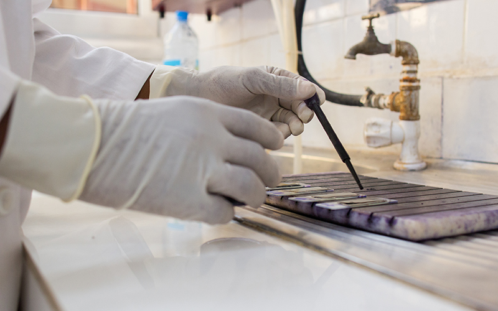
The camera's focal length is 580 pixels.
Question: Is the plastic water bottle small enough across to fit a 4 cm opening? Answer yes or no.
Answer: no

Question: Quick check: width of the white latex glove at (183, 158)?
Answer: 9.2 cm wide.

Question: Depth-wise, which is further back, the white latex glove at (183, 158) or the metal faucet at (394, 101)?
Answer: I'd go with the metal faucet.

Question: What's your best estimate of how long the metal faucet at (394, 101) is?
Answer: Roughly 20.3 cm at its longest.

